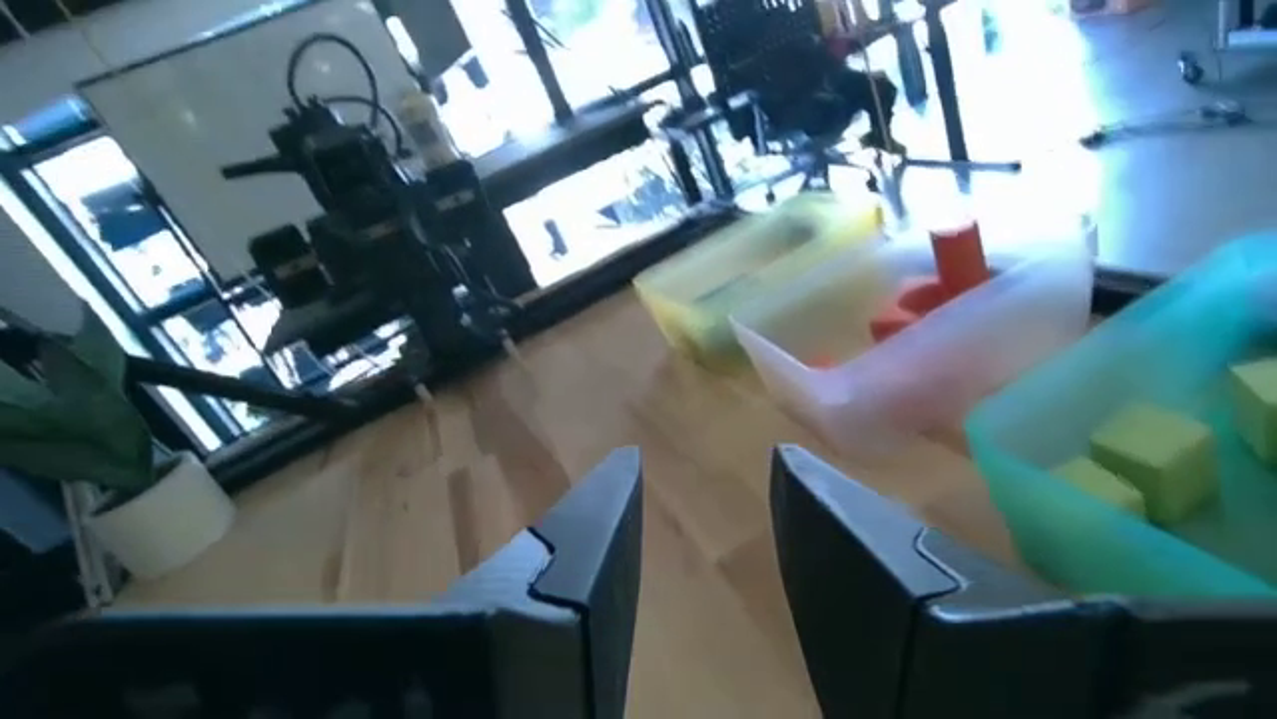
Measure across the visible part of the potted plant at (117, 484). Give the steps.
Real span ≈ 19.4 cm
Edge pixels: (38, 376), (177, 567)
Apparent span = √((177 − 38)² + (567 − 376)²) = 236 px
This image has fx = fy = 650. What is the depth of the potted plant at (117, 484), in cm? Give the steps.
Distance = focal length × real span / apparent span = 650 × 19.4 / 236 = 53.4 cm
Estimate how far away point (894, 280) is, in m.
0.46
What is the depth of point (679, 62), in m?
2.35
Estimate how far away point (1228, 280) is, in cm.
28.5
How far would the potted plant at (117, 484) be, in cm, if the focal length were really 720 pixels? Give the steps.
Distance = focal length × real span / apparent span = 720 × 19.4 / 236 = 59.2 cm
